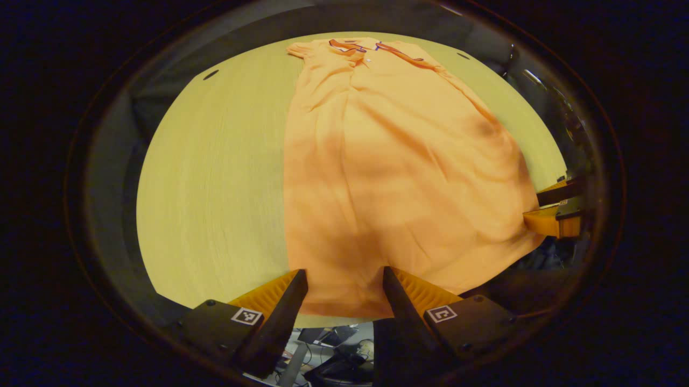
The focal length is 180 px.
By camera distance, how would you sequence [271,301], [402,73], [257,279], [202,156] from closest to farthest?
[271,301] → [257,279] → [202,156] → [402,73]

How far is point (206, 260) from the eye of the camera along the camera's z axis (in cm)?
12.7

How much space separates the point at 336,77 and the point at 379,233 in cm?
23.2

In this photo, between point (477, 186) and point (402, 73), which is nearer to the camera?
point (477, 186)

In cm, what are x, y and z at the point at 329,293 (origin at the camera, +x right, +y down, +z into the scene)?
(-1.4, 9.6, 13.0)

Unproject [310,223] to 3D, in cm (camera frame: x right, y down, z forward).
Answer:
(-2.9, 2.4, 14.2)

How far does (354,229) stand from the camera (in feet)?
0.466

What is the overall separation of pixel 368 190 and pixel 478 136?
7.44 inches

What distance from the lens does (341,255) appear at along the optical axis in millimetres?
138

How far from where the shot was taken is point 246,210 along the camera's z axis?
14.1 centimetres

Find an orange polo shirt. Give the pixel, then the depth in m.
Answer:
[398, 177], 0.151 m

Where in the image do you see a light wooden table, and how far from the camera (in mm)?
(215, 177), 150 mm

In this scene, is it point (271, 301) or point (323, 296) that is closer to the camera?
point (271, 301)

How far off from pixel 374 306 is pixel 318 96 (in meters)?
0.264

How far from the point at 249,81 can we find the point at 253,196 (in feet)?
0.868

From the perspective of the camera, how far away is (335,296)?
130 millimetres

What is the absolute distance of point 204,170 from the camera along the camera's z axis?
0.153 metres

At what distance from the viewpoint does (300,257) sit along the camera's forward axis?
0.136m

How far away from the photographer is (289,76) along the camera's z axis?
7.75 inches
